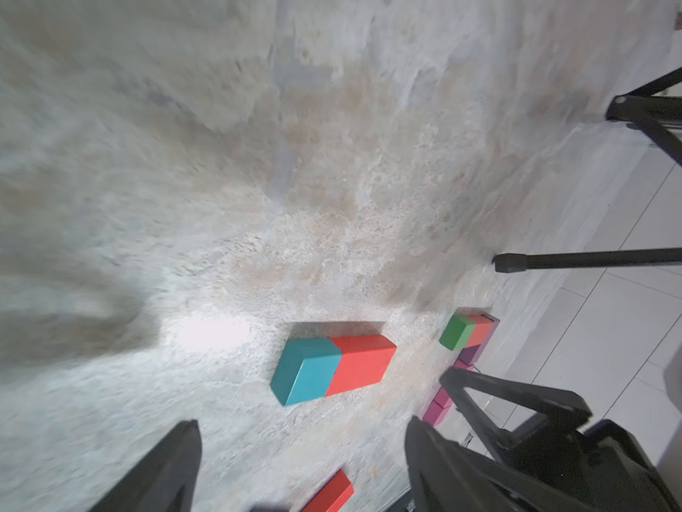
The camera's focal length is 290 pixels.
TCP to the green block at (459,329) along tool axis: 0.16 meters
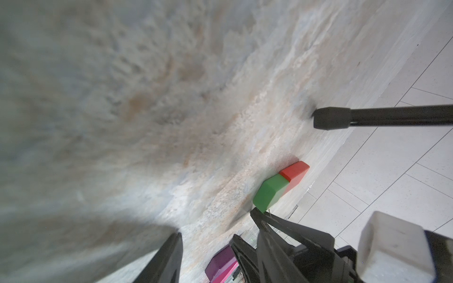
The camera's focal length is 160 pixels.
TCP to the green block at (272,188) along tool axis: 0.06 meters
